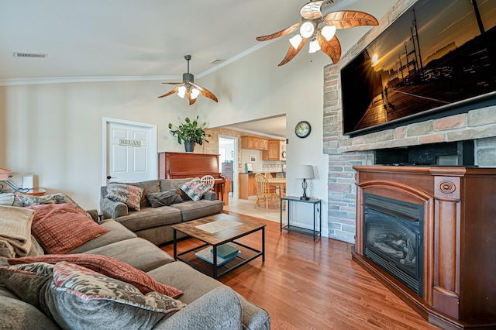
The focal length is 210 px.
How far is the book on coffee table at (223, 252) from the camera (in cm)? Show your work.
Opposite edges: (211, 254), (238, 248)
Actual span ≈ 29.0 cm
Span in pixels = √((238 − 211)² + (254 − 248)²) = 28 px
Distance = focal length × actual span / span in pixels = 210 × 29.0 / 28 = 217.5 cm
